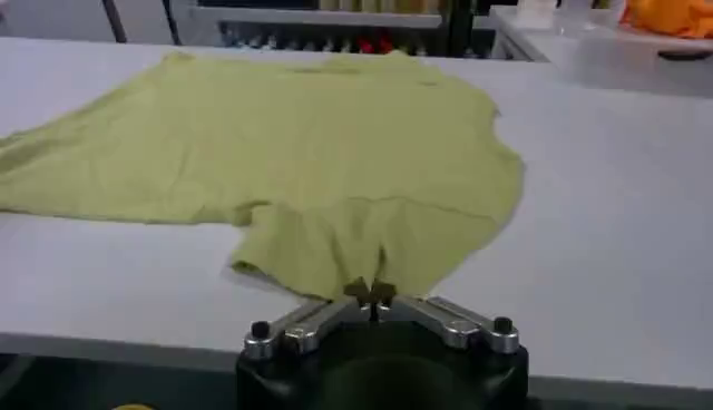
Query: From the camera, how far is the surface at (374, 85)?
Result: The surface at (374, 85) sits about 54.3 centimetres away.
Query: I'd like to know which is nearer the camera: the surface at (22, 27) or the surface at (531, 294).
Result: Pretty sure it's the surface at (531, 294).
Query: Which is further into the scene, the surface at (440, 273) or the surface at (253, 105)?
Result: The surface at (253, 105) is the more distant one.
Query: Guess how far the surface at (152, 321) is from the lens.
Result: I'd say 22.6 centimetres.
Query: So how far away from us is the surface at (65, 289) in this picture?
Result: About 24.4 centimetres.
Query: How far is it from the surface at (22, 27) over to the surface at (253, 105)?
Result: Estimated: 230.4 centimetres.
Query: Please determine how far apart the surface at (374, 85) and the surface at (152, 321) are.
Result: It comes to 43.3 centimetres.
